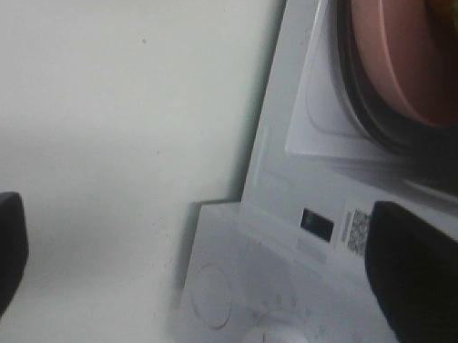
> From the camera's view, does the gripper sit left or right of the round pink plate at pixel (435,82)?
left
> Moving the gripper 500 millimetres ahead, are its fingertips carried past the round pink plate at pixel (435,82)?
Yes.
